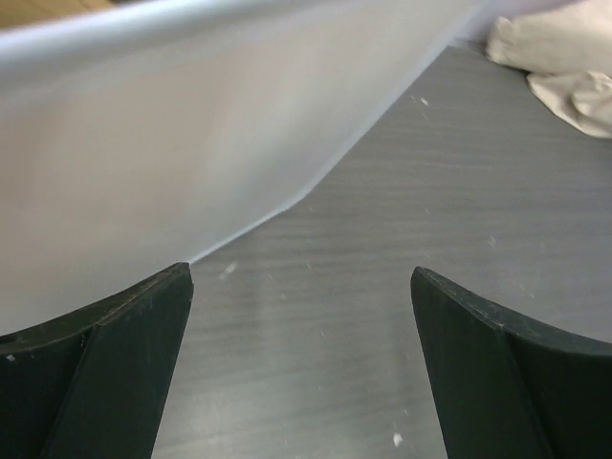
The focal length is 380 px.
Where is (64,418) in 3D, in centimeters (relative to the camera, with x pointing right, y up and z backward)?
(-4.6, -3.6, -7.1)

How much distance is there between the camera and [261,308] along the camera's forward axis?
36.8cm

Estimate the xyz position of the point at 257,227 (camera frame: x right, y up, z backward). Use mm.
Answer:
(-50, 4, -391)

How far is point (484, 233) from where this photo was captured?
1.602 ft

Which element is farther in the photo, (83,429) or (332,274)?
(332,274)

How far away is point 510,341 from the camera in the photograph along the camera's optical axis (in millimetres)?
81

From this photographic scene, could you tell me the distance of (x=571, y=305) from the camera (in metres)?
0.505

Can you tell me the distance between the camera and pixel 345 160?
0.449 m

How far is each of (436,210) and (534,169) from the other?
0.671ft

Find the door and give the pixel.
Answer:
(192, 125)

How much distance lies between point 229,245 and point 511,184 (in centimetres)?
40.5

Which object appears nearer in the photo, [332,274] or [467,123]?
[332,274]

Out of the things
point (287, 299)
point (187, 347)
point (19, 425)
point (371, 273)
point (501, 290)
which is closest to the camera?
point (19, 425)

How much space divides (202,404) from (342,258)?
0.198 metres

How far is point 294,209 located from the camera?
1.344ft

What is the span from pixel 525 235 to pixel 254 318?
15.24 inches

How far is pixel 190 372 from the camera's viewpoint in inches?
13.08

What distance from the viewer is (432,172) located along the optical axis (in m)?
0.488
